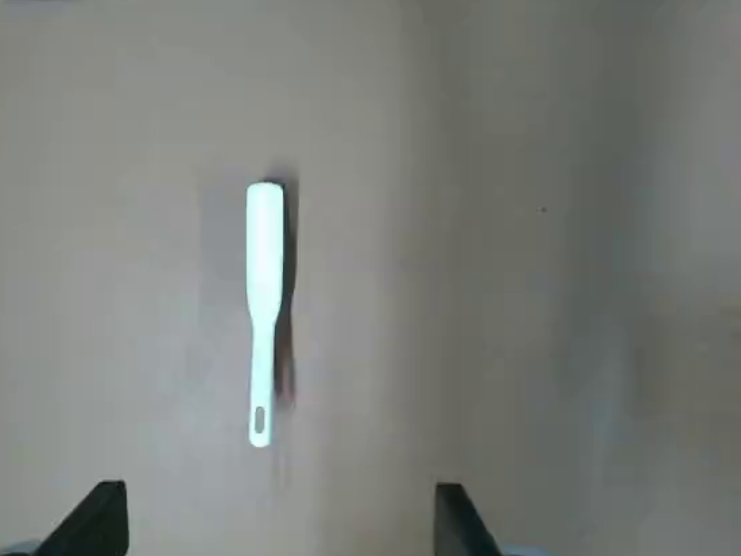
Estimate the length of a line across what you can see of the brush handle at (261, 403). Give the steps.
Actual size ≈ 12.6 cm
Endpoints: (260, 446), (264, 326)
Apparent size = sqrt((264 - 260)^2 + (446 - 326)^2) = 120 px
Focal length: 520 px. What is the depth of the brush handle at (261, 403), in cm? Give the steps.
Distance = focal length * actual size / apparent size = 520 * 12.6 / 120 = 54.6 cm
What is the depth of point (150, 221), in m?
0.600
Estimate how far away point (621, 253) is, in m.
0.589
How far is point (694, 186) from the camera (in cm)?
57.7
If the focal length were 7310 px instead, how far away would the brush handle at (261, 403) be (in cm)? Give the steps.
Distance = focal length * actual size / apparent size = 7310 * 12.6 / 120 = 767.5 cm
